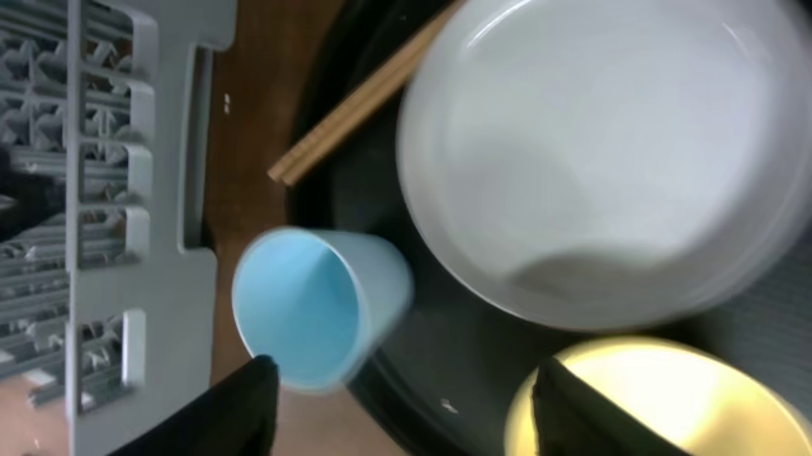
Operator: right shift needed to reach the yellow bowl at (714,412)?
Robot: yes
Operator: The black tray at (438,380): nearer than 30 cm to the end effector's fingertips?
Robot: yes
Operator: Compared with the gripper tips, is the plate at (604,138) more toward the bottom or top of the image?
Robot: top
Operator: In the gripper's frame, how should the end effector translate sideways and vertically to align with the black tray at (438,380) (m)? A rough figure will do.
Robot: right by 0.02 m and down by 0.13 m
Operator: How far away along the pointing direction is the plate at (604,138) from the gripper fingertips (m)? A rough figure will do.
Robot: 0.14 m
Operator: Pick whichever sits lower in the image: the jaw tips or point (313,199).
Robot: the jaw tips
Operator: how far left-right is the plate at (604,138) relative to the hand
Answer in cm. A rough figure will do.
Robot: right by 10 cm
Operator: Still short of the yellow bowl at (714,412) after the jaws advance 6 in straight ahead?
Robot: no
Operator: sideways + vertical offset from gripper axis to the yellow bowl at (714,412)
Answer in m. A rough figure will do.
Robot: right by 0.15 m and down by 0.09 m
